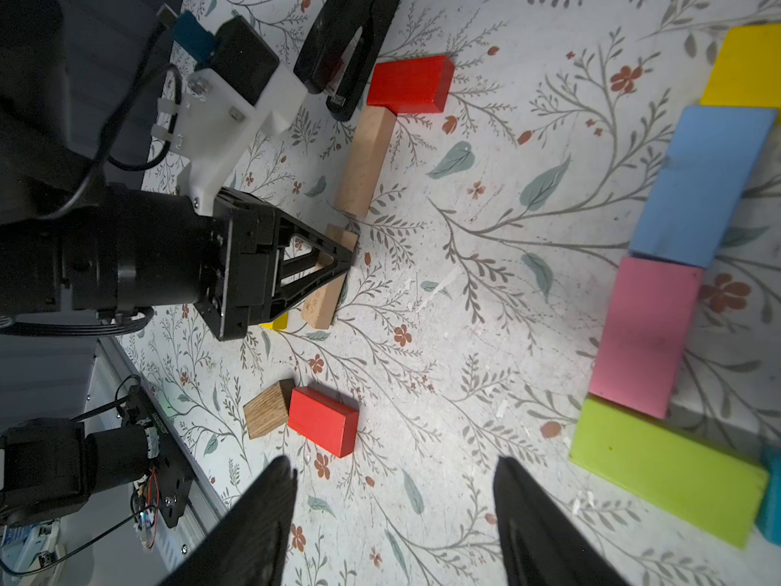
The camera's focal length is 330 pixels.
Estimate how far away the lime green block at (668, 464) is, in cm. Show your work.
True size ≈ 3.1 cm
Opposite edges: (650, 502), (685, 432)
Size in pixels = sqrt((685 - 650)^2 + (502 - 432)^2) = 78 px
Distance = focal length * true size / size in pixels = 330 * 3.1 / 78 = 13.1 cm
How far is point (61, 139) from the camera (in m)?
0.10
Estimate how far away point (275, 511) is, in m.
0.08
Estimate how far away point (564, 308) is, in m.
0.17
